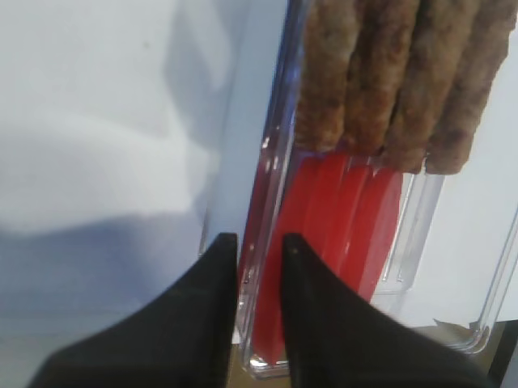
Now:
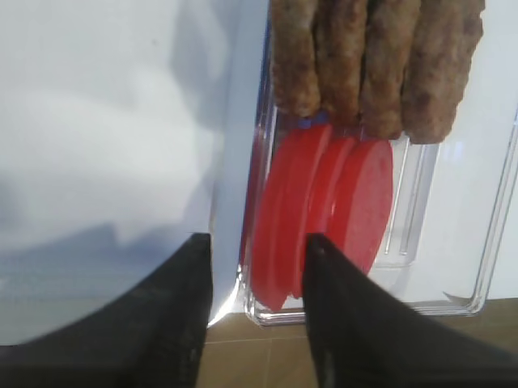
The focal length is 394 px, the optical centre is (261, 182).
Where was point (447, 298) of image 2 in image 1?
[435, 324]
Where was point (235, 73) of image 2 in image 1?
[238, 86]
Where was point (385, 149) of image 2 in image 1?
[398, 180]
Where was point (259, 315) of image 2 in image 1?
[254, 366]
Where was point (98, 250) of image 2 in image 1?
[69, 284]
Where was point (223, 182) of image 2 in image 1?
[217, 207]
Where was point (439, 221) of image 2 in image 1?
[438, 247]
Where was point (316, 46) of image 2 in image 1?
[348, 76]
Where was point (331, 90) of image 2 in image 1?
[357, 125]
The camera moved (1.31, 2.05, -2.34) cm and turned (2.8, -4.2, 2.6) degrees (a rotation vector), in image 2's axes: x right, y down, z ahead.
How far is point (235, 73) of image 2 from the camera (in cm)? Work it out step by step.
Same point in image 1: (238, 86)
Lens distortion: small
Without the rotation = (238, 86) rotated by (-2.8, 4.2, -2.6) degrees = (263, 107)
Shift in y = 107 - 73 = 34 px
Pixels from centre = 107 - 182 = -75 px
Depth = (focal length * move down - pixels from centre * move ahead) / shift = (394 * 2.05 - (-75) * (-2.34)) / 34 = (807.7 - 175.5) / 34 = 632.2 / 34 = 18.6 cm
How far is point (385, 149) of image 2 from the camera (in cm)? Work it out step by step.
Same point in image 1: (398, 180)
Lens distortion: small
Without the rotation = (398, 180) rotated by (-2.8, 4.2, -2.6) degrees = (432, 192)
Shift in x = 432 - 385 = 47 px
Pixels from centre = 432 - 261 = 171 px
Depth = (focal length * move right - pixels from centre * move ahead) / shift = (394 * 1.31 - 171 * (-2.34)) / 47 = (516.14 - (-400.14)) / 47 = 916.28 / 47 = 19.5 cm
